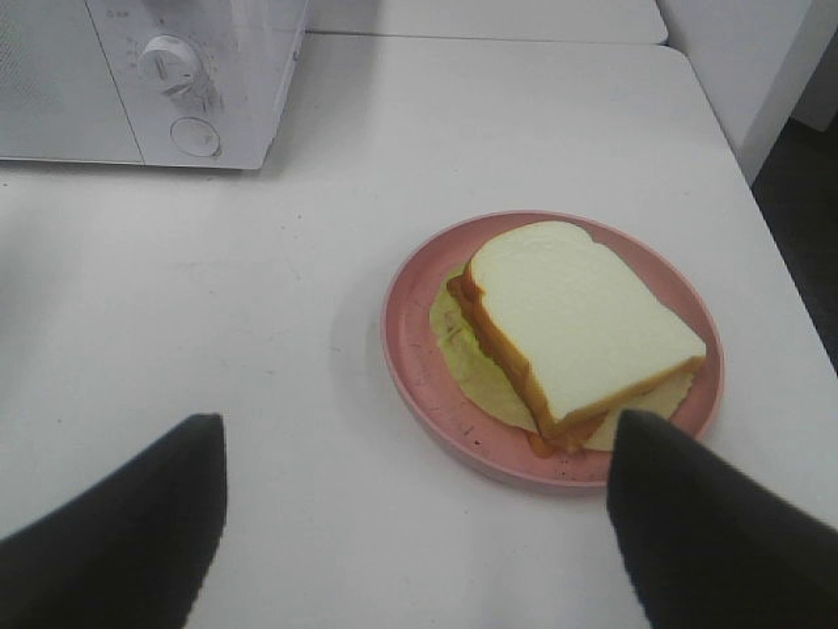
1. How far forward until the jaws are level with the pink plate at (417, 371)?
0.258 m
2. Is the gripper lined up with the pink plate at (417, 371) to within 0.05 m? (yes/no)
No
